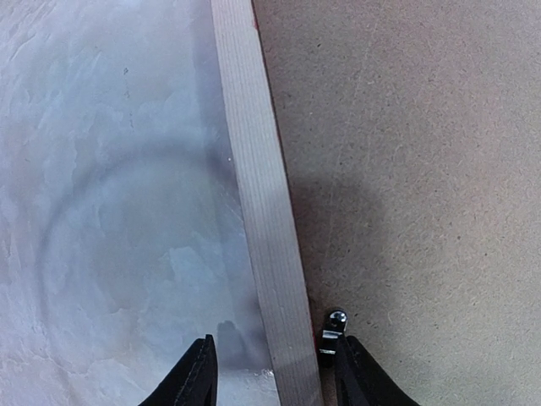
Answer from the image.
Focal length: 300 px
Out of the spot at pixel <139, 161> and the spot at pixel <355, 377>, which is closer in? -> spot at pixel <355, 377>
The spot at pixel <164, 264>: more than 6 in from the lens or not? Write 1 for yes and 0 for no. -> 0
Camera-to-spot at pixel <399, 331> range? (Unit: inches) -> 3.8
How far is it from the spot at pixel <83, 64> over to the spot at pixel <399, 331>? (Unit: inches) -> 7.4
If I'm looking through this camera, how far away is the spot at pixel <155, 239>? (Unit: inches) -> 4.5
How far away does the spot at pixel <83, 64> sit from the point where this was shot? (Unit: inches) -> 4.8
